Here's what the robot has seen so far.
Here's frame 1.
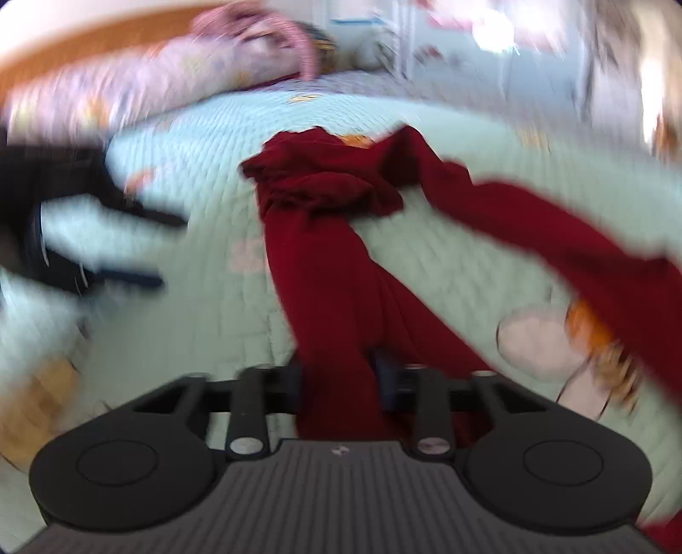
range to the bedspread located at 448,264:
159 mm
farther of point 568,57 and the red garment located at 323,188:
point 568,57
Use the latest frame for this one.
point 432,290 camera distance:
146 mm
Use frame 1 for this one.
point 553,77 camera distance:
1375 mm
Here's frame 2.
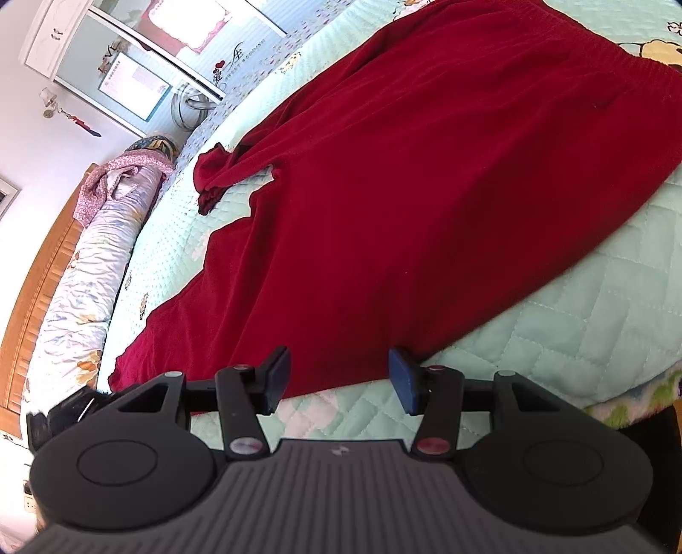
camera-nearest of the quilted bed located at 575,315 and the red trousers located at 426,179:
the quilted bed
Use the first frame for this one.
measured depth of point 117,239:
230 mm
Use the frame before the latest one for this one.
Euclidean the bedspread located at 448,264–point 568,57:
2213 mm
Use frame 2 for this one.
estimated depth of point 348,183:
225 mm
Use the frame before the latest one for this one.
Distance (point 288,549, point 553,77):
2316 mm
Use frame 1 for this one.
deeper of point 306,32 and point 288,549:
point 306,32
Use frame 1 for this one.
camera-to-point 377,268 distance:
152 mm
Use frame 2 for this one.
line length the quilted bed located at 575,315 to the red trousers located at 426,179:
114 mm
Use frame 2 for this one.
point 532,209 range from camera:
126 mm
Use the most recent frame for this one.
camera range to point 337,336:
180 mm
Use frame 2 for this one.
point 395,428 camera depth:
143 mm
